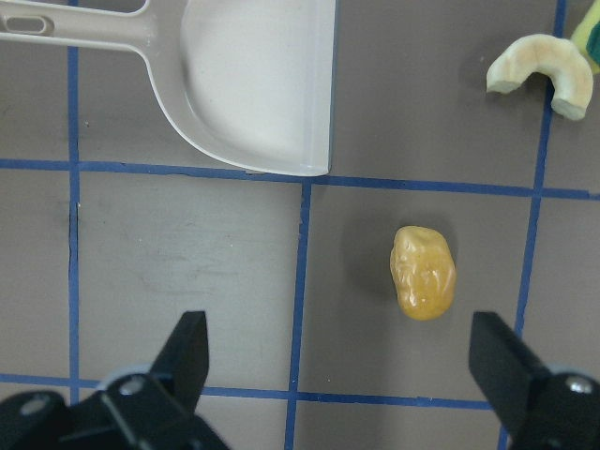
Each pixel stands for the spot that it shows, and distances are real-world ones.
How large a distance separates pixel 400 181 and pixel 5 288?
43.3 cm

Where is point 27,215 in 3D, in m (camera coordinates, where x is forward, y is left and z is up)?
(0.451, 0.289, 0.009)

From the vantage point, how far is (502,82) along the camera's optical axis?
431mm

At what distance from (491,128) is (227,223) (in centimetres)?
29.2

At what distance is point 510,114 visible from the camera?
0.451m

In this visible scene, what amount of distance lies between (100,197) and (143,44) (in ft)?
0.526

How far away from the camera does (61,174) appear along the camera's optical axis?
449 millimetres

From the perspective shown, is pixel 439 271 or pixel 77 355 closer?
pixel 439 271

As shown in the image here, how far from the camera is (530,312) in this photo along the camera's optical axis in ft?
1.520

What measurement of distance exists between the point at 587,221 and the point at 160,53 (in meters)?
0.475

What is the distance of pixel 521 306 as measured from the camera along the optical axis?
18.23 inches

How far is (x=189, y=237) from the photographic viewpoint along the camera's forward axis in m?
0.453

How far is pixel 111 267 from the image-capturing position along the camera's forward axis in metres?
0.456

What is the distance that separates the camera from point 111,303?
0.459 m

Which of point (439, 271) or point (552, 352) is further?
point (552, 352)

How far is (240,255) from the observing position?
17.91 inches

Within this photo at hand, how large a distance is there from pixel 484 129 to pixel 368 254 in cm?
17.6

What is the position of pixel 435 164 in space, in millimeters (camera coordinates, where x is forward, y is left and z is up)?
(450, -136, 61)

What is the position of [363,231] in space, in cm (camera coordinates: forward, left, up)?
(45.6, -6.2, -0.8)

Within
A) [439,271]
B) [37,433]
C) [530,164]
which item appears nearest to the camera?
[37,433]

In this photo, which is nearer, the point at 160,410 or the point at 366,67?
the point at 160,410

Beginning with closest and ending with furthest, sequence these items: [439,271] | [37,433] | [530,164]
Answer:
[37,433]
[439,271]
[530,164]

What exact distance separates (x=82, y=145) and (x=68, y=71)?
0.077 meters
